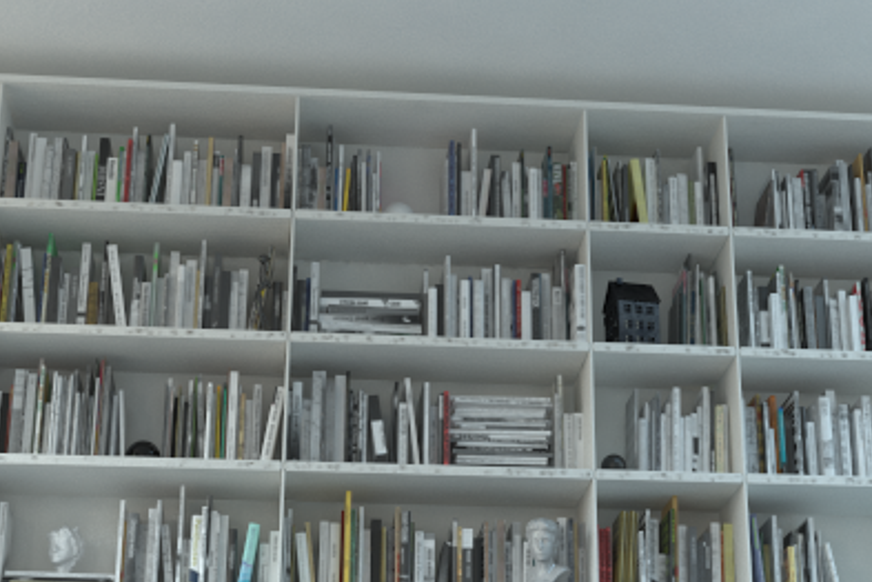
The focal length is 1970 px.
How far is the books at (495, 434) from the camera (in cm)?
556.3
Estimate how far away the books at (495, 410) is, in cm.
559.2
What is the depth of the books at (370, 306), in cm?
567.3
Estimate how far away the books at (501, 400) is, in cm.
560.4
